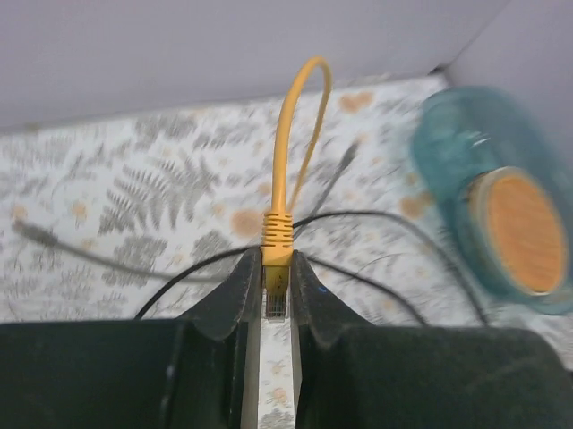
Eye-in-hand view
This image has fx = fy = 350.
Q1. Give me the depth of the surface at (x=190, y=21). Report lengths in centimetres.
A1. 38

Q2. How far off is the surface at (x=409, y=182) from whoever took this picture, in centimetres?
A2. 56

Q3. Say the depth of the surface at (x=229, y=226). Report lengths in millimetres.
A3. 440

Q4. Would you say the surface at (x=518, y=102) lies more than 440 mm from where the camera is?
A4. Yep.

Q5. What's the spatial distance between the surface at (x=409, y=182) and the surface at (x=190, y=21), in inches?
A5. 15

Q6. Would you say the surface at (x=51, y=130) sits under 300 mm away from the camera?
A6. Nope.

